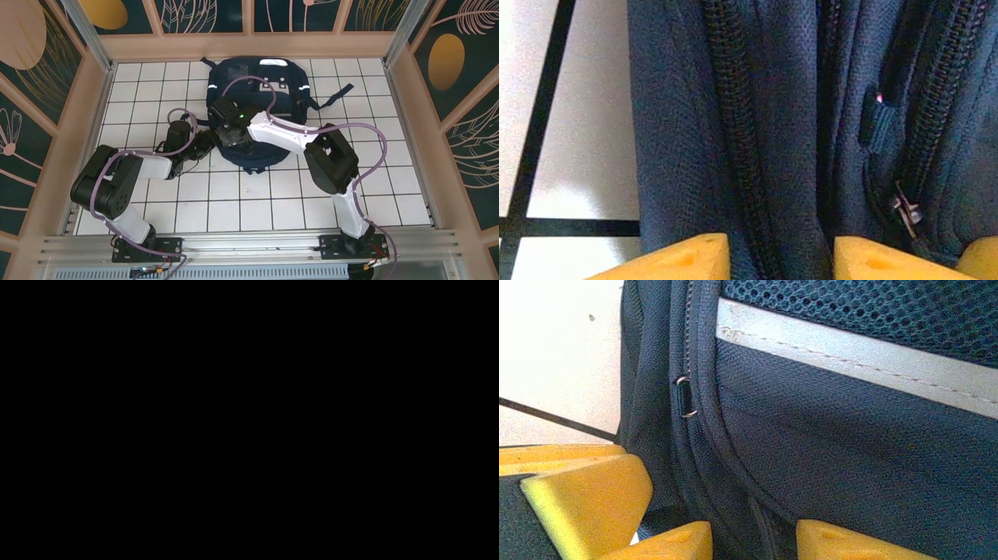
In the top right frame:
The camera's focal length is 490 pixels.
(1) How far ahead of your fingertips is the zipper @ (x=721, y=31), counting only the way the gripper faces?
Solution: The zipper @ (x=721, y=31) is 1.9 centimetres ahead.
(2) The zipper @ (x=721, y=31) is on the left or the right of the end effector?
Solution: It's left for the zipper @ (x=721, y=31).
